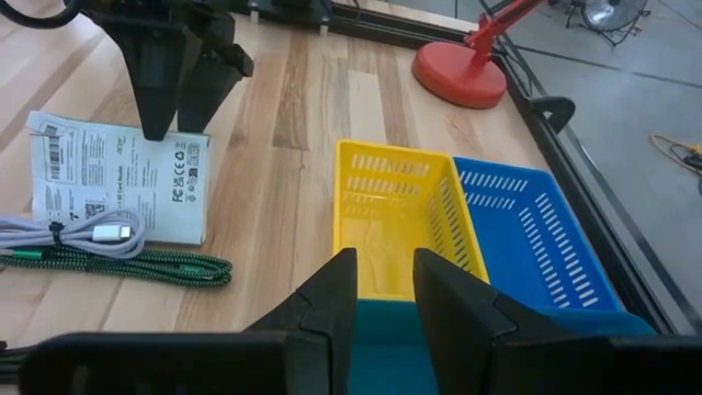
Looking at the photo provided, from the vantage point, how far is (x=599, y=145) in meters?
2.426

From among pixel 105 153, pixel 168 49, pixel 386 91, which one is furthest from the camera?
pixel 386 91

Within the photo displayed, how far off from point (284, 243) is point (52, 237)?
0.160 metres

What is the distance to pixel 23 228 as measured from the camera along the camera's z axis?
237 mm

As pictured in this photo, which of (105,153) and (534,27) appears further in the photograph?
(534,27)

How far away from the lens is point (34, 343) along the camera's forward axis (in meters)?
0.220

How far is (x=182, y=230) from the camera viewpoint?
0.274 meters

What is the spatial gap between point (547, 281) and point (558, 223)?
0.184ft

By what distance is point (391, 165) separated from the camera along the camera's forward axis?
34.2 centimetres

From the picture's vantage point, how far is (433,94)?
527 mm

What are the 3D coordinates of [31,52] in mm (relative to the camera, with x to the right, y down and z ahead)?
(-350, -161, 387)

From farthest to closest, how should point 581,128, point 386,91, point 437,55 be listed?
point 581,128 → point 437,55 → point 386,91

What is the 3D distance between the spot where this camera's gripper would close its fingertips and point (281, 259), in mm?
203

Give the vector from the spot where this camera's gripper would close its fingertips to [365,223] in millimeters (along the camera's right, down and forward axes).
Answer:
(2, 4, 231)

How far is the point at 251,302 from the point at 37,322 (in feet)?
0.436

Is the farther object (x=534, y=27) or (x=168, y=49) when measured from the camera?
(x=534, y=27)

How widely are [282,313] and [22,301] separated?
0.877 ft

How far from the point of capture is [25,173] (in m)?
0.292

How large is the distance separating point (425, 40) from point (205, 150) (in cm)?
47.3

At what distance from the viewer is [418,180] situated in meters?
0.353

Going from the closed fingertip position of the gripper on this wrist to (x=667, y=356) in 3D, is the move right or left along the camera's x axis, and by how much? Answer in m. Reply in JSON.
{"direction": "right", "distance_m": 0.022}

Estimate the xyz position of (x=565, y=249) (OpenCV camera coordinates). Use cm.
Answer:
(19.6, 4.6, 32.7)

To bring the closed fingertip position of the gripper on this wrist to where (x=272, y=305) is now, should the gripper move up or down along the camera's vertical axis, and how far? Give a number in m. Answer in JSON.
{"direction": "down", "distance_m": 0.061}

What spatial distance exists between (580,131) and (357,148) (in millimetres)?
2726

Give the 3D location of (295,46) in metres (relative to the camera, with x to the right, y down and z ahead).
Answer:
(-0.083, -0.225, 0.523)

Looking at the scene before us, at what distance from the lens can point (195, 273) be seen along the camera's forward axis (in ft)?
0.849

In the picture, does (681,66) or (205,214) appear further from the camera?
(681,66)
